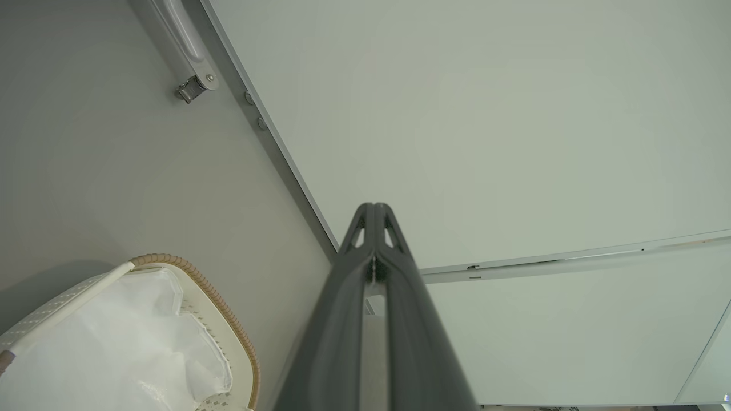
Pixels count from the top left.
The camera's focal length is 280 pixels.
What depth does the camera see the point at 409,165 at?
70.0 centimeters
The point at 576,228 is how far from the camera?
72.3 centimeters
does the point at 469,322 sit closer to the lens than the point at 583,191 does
no
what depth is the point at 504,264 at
84.2 centimeters
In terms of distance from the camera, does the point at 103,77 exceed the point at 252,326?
no
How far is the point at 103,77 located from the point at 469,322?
119.5 centimeters
